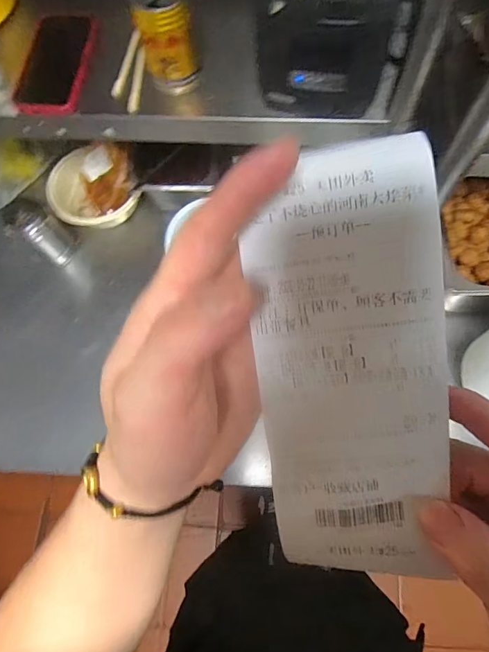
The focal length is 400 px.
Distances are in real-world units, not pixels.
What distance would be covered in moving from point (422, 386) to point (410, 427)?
0.060 ft

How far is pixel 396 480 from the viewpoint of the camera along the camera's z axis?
16.3cm

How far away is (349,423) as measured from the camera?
0.162 metres

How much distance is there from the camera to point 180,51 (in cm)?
49.5

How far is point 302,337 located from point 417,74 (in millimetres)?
418

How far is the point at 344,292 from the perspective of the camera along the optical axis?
15.6 centimetres

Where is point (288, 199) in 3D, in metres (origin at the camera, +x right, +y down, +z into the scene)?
(0.018, -0.050, 0.160)

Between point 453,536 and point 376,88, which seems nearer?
point 453,536

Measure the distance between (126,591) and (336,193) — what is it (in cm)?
23.8

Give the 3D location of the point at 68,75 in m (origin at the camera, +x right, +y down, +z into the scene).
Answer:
(-0.224, -0.319, 0.546)

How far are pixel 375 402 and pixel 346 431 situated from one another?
17 mm

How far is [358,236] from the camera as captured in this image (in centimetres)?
15.3

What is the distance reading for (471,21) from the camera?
1.730ft

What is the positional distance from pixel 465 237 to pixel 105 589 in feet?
2.264

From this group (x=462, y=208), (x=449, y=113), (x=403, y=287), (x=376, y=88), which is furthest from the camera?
(x=462, y=208)

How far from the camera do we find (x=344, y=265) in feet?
0.511

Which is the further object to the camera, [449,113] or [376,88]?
[449,113]

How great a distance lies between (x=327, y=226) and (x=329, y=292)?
2.5 centimetres

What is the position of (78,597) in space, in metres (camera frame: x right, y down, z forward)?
(-0.093, 0.153, 0.222)

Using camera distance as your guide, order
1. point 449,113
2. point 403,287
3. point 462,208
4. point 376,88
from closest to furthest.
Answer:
1. point 403,287
2. point 376,88
3. point 449,113
4. point 462,208

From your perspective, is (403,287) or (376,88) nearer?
(403,287)

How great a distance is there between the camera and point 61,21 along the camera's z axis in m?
0.550

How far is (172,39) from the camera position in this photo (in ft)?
1.581
